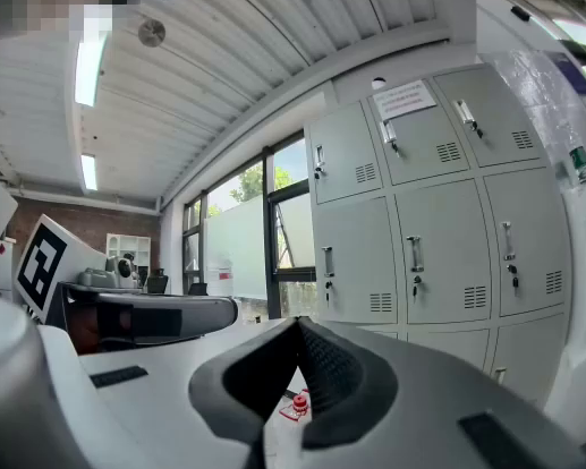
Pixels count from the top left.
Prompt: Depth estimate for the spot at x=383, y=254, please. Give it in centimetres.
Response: From the viewpoint of this photo, the spot at x=383, y=254 is 50.4 cm away.

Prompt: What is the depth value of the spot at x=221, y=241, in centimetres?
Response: The estimated depth of the spot at x=221, y=241 from the camera is 243.8 cm.

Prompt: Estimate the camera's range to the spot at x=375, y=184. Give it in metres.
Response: The estimated depth of the spot at x=375, y=184 from the camera is 0.538 m.

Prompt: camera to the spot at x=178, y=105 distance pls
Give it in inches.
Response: The spot at x=178, y=105 sits 57.4 in from the camera.

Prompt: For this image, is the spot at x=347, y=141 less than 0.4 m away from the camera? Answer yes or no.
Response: no

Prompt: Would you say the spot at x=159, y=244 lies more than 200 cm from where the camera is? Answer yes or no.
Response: yes

